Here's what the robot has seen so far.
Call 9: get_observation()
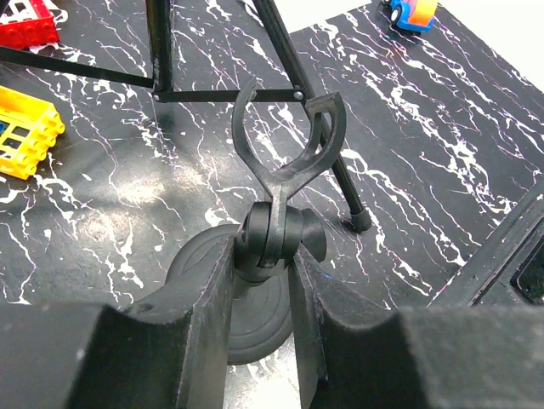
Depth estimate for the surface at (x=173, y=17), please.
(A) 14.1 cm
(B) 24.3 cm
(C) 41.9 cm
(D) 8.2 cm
(C)
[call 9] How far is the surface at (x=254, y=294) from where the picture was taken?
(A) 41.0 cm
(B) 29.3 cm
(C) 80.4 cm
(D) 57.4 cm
(B)
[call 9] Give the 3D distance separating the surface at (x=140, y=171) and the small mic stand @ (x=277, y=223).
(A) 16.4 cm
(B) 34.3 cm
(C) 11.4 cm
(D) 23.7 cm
(D)
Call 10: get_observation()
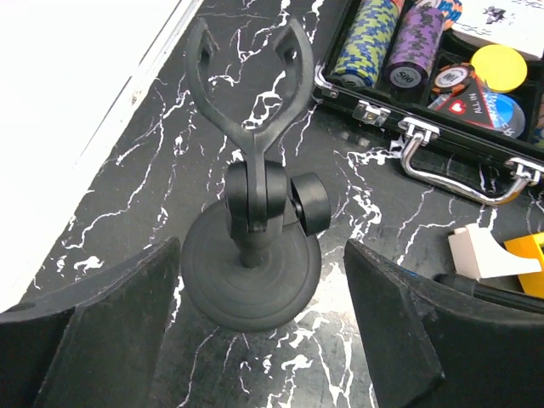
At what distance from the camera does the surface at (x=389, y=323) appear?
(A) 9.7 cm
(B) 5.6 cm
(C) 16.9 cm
(A)
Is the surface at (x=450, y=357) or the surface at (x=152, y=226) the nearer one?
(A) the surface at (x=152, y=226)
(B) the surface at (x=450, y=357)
(B)
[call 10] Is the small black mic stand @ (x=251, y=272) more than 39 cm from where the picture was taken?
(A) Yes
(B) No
(B)
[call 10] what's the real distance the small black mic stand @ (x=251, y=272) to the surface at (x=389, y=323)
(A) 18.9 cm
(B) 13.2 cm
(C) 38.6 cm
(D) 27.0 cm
(A)
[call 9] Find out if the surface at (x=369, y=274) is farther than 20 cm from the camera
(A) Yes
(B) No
(A)
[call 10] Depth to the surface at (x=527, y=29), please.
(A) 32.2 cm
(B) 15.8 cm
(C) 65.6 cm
(A)
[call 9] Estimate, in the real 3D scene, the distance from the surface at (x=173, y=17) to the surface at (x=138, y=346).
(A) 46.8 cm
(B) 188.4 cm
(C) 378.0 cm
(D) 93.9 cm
(A)
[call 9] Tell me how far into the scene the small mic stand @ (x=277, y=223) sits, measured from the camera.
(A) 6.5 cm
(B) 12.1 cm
(B)
